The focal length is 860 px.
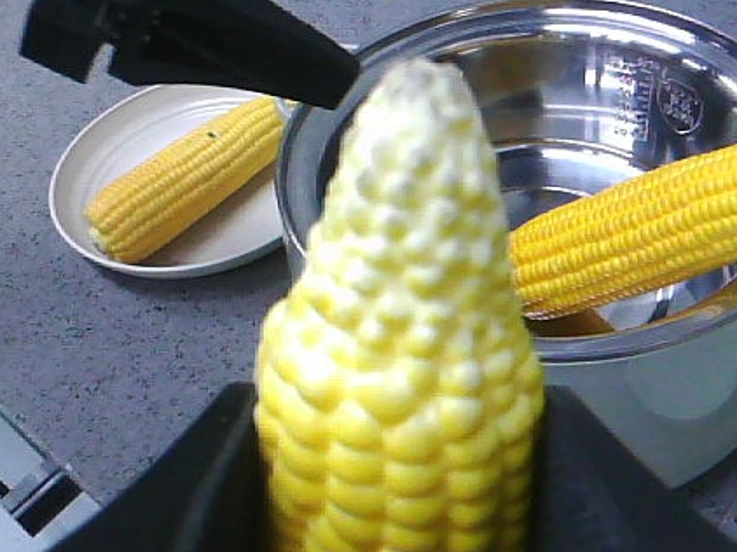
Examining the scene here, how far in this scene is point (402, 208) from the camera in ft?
0.307

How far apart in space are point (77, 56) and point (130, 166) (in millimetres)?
354

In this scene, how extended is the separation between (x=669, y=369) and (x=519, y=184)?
0.201 meters

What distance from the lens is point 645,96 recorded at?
0.442 m

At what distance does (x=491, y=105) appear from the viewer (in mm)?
476

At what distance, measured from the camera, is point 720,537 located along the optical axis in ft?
0.268

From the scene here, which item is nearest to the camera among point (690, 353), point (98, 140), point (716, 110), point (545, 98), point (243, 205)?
point (690, 353)

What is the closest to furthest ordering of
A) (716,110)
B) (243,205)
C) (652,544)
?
1. (652,544)
2. (716,110)
3. (243,205)

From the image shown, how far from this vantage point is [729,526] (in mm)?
389

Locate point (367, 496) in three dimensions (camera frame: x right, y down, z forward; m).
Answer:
(0.000, 0.025, 0.100)

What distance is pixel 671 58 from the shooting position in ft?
1.392

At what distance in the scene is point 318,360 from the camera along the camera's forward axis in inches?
3.97

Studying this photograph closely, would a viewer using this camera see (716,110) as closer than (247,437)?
No

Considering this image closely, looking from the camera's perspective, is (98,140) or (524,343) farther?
(98,140)

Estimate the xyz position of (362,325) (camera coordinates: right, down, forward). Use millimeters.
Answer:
(-1, 6, 99)

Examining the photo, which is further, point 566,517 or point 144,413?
point 144,413

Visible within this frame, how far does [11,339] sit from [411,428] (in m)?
0.473

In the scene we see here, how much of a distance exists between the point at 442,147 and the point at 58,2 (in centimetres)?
18.5

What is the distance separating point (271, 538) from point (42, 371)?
42.9 cm

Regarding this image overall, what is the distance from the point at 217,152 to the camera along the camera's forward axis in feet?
1.762

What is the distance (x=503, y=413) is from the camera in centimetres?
10.2

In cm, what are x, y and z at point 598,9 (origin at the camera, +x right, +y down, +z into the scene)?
(11.9, -13.8, 43.7)
